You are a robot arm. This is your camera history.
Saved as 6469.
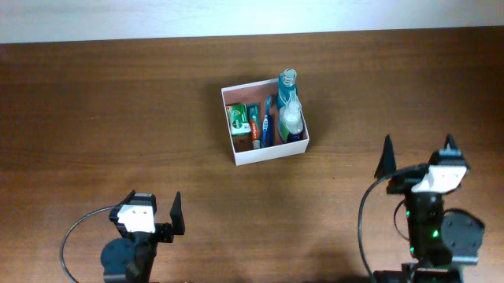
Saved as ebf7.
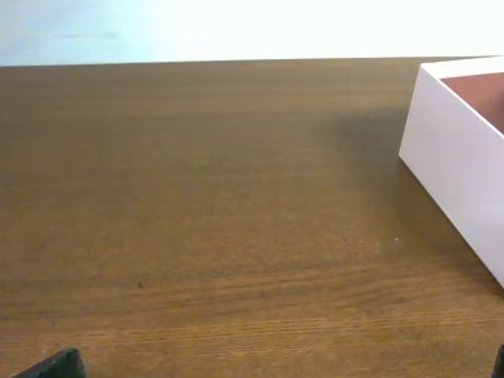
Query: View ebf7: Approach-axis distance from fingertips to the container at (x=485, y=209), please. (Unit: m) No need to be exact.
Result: 0.20 meters
